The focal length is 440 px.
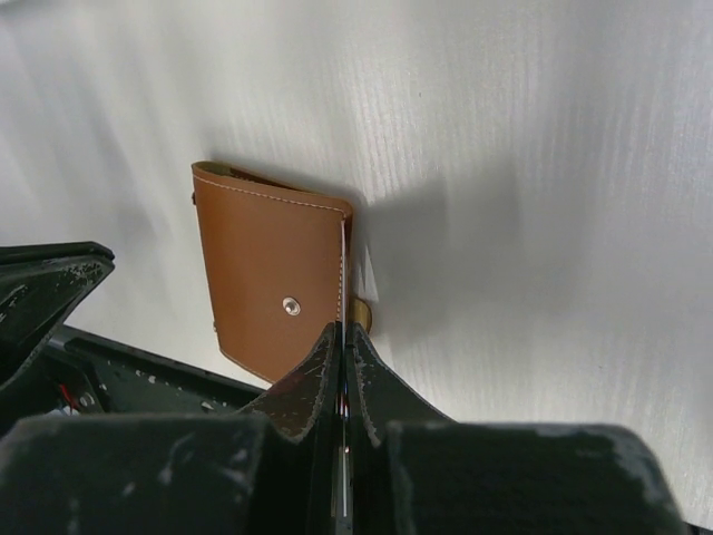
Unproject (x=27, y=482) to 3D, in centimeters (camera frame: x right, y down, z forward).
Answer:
(-2.3, 1.5, 3.0)

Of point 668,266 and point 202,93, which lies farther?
point 202,93

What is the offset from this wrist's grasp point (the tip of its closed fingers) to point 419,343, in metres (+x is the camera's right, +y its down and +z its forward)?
(0.029, 0.009, 0.029)

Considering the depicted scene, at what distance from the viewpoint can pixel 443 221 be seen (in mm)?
148

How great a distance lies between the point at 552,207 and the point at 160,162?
0.598ft

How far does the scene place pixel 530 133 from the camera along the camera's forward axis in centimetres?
12.1

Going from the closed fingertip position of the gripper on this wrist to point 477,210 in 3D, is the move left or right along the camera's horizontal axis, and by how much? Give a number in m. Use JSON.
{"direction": "right", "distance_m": 0.042}

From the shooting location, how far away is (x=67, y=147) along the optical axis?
25.9 centimetres

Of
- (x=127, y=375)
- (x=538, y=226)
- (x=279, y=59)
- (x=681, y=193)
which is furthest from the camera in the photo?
(x=127, y=375)

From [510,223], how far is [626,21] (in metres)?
0.06

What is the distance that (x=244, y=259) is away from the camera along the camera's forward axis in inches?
7.54

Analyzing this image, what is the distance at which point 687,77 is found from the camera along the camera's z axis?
0.324 ft

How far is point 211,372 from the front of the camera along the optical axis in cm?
28.6

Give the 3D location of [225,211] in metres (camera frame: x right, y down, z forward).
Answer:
(-0.055, -0.025, 0.184)

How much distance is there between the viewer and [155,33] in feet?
0.59

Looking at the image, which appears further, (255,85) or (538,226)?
(255,85)

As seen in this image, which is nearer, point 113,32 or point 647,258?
point 647,258

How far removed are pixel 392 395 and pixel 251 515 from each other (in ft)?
0.19

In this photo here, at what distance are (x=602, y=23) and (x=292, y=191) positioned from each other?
108 mm

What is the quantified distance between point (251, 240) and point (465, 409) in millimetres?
114

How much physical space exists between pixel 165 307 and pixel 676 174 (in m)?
0.27

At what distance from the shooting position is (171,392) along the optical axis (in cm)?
32.5

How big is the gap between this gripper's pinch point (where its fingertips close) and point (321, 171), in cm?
6.1

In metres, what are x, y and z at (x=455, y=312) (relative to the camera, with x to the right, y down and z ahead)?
(0.036, 0.015, 0.161)

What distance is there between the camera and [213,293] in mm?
219

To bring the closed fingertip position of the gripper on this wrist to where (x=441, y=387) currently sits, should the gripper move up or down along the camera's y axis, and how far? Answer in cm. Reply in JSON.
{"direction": "down", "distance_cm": 2.8}

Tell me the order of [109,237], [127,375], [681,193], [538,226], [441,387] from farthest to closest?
[127,375] > [109,237] > [441,387] > [538,226] > [681,193]
